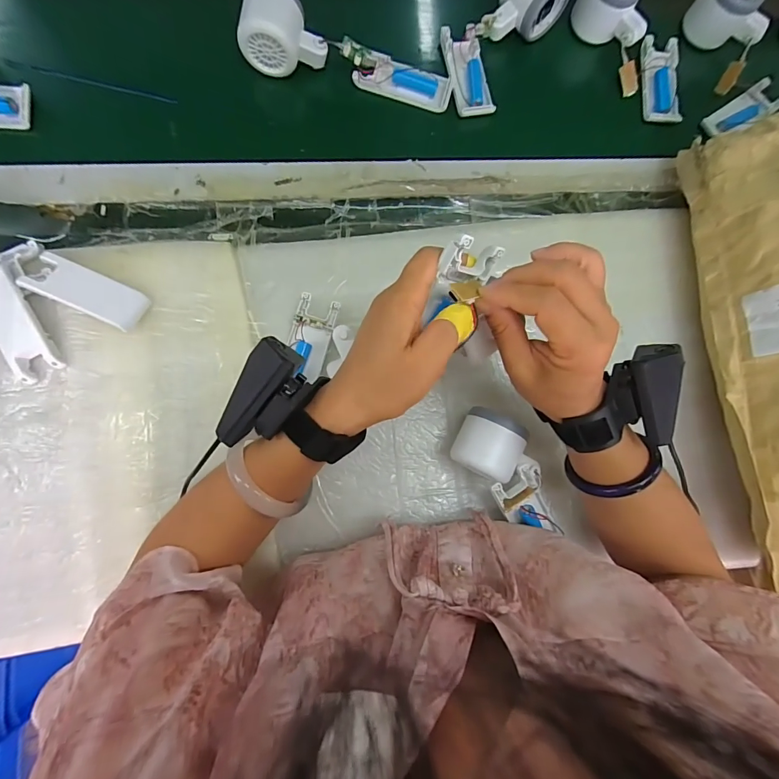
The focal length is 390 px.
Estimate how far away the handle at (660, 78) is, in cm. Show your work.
Edges: (652, 34), (657, 123)
Physical size ≈ 10.3 cm
Size in pixels = √((657 − 652)² + (123 − 34)²) = 89 px
Depth = focal length × physical size / size in pixels = 390 × 10.3 / 89 = 45.1 cm
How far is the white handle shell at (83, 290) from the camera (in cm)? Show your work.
Edges: (22, 273), (138, 322)
Physical size ≈ 11.5 cm
Size in pixels = √((138 − 22)² + (322 − 273)²) = 126 px
Depth = focal length × physical size / size in pixels = 390 × 11.5 / 126 = 35.6 cm
